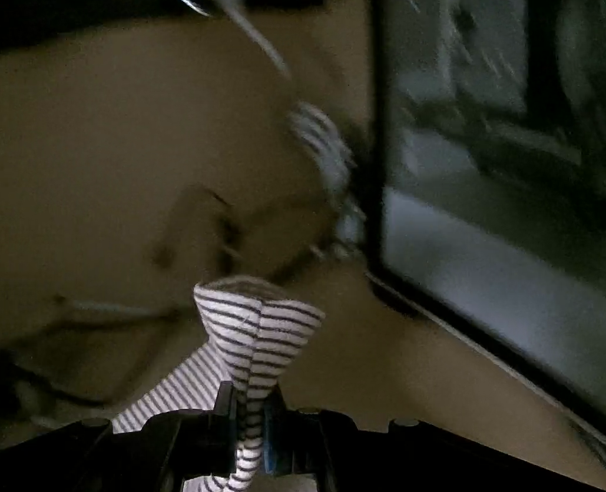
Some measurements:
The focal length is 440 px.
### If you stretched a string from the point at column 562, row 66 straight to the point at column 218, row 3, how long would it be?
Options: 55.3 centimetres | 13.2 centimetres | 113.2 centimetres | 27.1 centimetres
27.1 centimetres

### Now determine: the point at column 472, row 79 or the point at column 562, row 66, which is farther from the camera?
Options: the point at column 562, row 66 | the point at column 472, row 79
the point at column 472, row 79

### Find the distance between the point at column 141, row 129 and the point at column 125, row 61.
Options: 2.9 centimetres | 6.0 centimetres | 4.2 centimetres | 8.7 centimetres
6.0 centimetres

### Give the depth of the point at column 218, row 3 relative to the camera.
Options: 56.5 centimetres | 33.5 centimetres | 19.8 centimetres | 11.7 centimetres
33.5 centimetres

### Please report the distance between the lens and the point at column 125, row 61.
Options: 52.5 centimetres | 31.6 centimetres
31.6 centimetres

